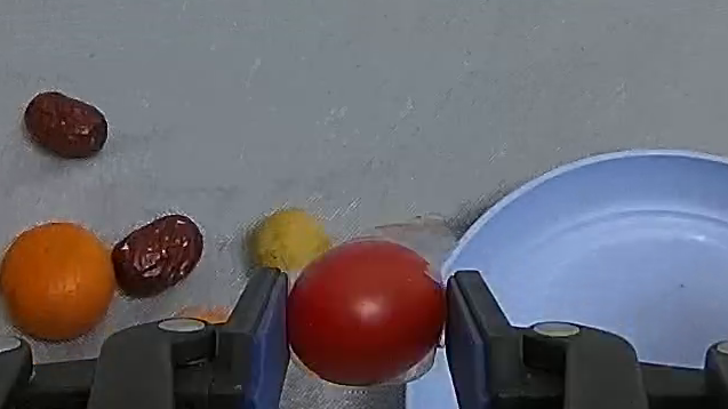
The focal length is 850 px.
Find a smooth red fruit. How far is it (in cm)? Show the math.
Pixel: (369, 307)
Opposite edges: (366, 239), (366, 384)
Size in the image = 384 - 239 = 145 px
Actual size ~ 2.6 cm
Depth = focal length * actual size / size in the image = 850 * 2.6 / 145 = 15.2 cm
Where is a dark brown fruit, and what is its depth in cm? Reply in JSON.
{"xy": [153, 256], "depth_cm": 26.8}
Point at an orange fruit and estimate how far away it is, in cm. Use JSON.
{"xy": [57, 271], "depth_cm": 24.7}
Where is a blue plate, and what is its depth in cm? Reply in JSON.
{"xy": [680, 250], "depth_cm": 29.7}
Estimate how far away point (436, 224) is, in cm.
30.5
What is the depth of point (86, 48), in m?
0.346
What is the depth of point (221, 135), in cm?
32.3
